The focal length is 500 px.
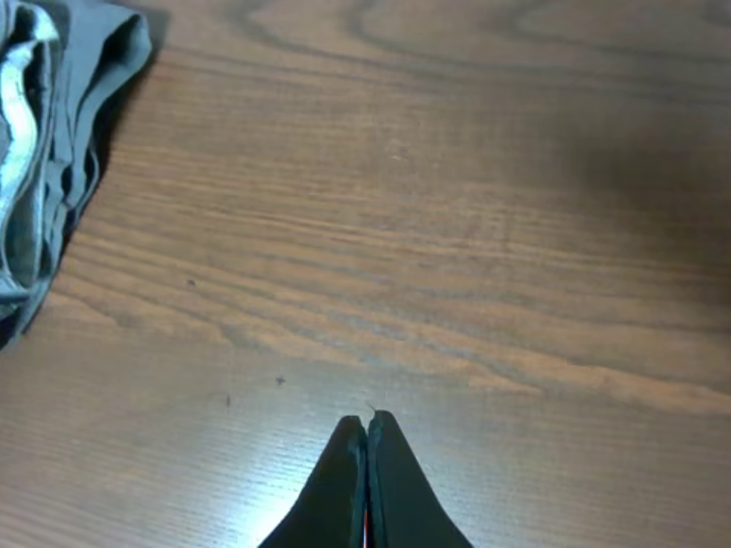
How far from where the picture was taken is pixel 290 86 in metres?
0.357

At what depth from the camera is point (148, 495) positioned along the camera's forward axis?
1.066 feet

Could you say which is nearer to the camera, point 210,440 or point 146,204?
point 210,440

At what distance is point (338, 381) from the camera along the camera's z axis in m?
0.316

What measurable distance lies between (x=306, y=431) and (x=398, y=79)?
0.803 ft

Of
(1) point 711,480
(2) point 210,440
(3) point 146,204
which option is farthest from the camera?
(3) point 146,204

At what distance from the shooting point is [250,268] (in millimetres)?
339

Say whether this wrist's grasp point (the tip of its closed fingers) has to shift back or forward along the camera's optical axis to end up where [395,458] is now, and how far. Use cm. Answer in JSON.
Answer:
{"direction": "back", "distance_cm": 2.0}

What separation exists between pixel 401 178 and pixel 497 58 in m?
0.106

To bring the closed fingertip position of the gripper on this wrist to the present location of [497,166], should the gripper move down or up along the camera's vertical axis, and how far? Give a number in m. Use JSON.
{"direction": "up", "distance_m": 0.104}

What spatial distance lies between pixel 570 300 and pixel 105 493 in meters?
0.328

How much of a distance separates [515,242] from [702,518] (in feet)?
0.604

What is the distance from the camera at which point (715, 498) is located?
26.9 cm

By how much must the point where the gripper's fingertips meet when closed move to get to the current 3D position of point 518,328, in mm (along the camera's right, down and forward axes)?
(94, -1, 207)

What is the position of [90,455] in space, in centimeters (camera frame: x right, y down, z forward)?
(-18.8, 12.5, 33.6)

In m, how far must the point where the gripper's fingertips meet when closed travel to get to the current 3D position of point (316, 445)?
0.231

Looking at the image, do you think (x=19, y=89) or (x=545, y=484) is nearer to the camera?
(x=545, y=484)

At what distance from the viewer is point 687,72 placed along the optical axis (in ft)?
1.016

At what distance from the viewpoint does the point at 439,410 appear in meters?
0.302

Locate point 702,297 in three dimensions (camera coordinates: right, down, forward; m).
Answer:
(0.198, 0.014, 0.287)

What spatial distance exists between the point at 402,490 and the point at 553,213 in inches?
10.93

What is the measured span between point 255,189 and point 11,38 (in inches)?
8.85

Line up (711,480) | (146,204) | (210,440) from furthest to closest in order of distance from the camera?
1. (146,204)
2. (210,440)
3. (711,480)

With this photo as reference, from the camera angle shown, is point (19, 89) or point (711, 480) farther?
point (19, 89)

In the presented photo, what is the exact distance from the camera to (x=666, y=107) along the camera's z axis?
0.308m

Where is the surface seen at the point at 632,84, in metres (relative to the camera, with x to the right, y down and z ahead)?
(0.172, -0.122, 0.314)

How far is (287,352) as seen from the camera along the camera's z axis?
325mm
